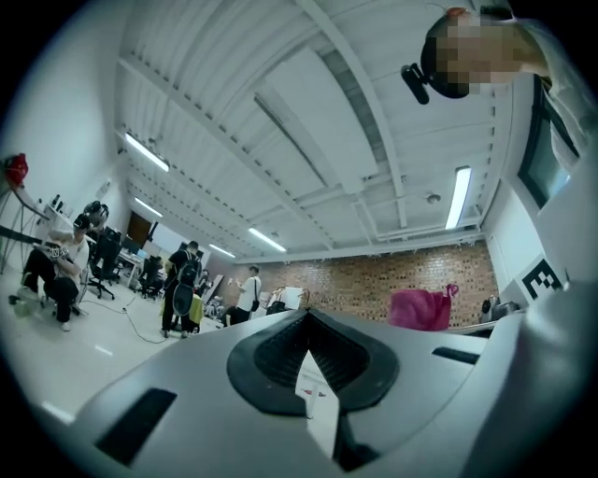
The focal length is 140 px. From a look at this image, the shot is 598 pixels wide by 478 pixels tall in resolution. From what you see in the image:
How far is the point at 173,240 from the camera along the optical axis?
201.91 inches

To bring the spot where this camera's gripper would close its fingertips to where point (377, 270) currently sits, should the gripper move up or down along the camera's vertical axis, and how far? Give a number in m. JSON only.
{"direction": "down", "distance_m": 0.618}

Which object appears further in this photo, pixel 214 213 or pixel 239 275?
pixel 239 275

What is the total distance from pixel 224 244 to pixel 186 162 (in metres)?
4.200

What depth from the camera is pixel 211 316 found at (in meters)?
3.782

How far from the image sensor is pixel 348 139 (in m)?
1.240

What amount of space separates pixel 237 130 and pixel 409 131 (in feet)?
7.329

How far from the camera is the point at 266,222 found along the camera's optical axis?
363.2cm

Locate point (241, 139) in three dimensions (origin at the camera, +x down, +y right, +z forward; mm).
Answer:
(-1470, -926, 1737)

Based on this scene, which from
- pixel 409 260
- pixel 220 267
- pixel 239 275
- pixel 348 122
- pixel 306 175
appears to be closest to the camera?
pixel 348 122

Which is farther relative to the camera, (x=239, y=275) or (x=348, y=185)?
(x=239, y=275)

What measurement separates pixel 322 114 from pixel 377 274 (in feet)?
9.504

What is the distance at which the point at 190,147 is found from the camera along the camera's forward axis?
1858mm

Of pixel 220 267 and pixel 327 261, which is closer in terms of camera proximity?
pixel 327 261

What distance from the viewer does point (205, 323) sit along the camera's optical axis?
299.3 centimetres

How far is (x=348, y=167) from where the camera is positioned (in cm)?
152.3

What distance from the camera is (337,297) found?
300.1 centimetres

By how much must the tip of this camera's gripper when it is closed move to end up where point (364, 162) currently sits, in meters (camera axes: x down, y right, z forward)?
(-0.915, 0.676, 1.309)

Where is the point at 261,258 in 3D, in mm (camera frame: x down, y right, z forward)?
(775, -1728, 5499)

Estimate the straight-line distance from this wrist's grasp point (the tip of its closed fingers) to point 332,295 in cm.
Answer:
330.4

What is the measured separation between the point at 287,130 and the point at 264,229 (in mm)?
2939

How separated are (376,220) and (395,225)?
1.493 feet

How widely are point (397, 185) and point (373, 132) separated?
794 mm

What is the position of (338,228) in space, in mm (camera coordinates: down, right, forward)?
(-247, 799, 3230)

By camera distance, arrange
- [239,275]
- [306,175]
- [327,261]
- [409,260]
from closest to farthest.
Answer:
[306,175], [409,260], [327,261], [239,275]

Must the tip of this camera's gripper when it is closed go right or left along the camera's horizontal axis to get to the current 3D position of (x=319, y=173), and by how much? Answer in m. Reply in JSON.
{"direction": "right", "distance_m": 0.183}

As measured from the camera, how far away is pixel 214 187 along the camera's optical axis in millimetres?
2760
